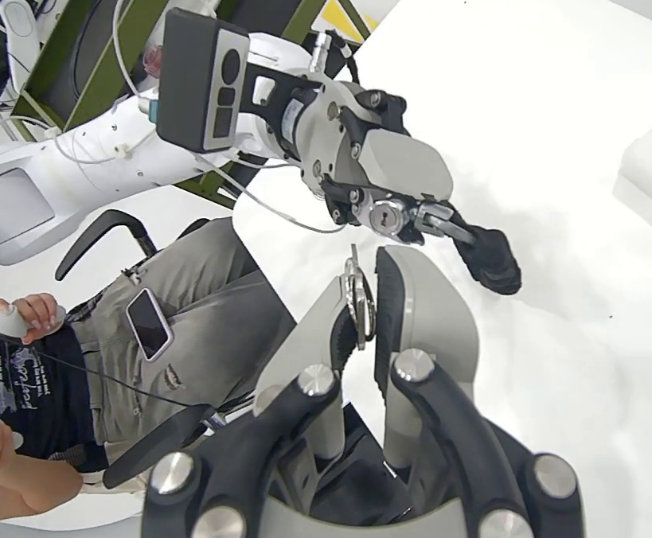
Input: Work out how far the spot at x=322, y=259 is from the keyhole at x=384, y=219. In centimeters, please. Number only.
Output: 38.4
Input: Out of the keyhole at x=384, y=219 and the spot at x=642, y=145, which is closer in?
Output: keyhole at x=384, y=219
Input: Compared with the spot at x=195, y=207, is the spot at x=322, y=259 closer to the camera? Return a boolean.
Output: true
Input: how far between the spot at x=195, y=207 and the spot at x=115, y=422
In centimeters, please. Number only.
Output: 117.0
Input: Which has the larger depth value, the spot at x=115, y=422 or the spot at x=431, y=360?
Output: spot at x=115, y=422
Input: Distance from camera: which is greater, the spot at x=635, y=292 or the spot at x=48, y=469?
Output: spot at x=48, y=469
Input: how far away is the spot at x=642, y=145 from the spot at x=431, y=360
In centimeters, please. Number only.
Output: 41.9
